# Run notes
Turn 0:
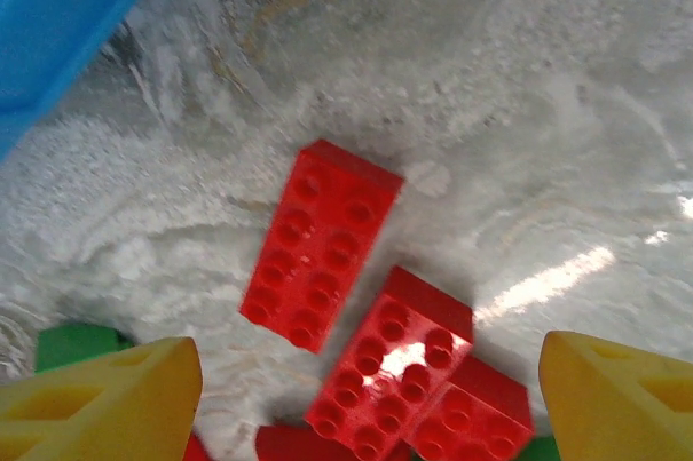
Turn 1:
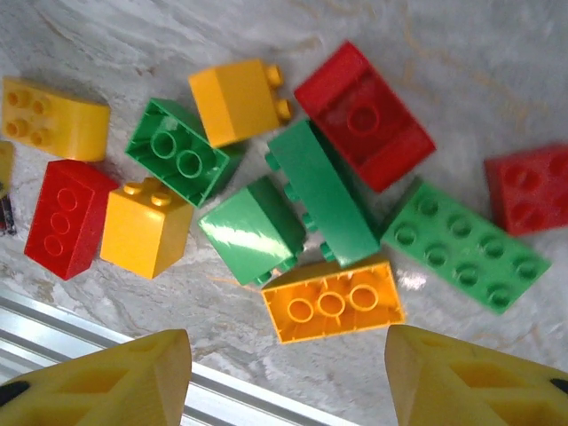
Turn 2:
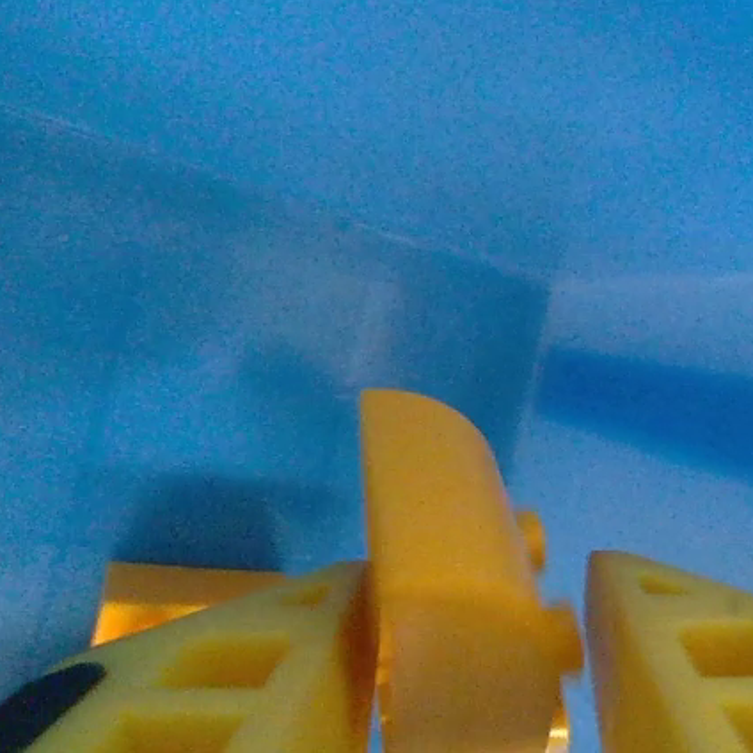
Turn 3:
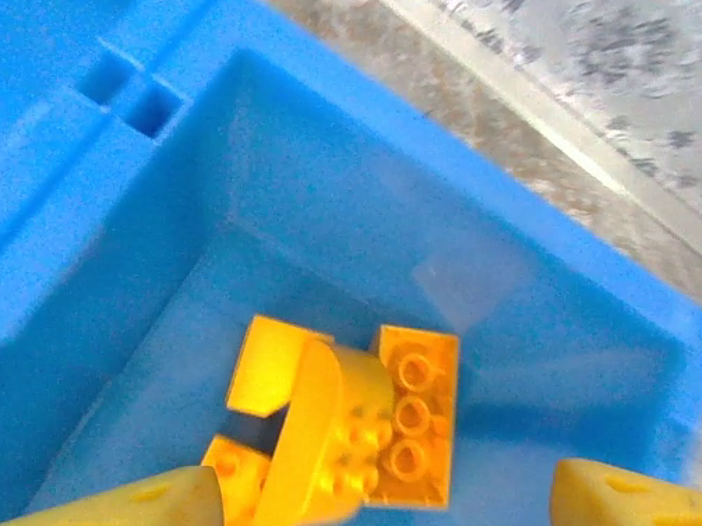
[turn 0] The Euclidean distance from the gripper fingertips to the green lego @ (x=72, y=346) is 0.158 meters.
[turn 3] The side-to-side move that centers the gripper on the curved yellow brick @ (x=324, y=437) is 0.018 meters left.
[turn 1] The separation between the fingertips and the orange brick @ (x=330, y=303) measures 0.083 meters.
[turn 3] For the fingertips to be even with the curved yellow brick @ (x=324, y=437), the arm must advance 0.063 meters.
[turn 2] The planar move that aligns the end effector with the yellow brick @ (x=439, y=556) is 0.005 meters left and 0.015 meters up.
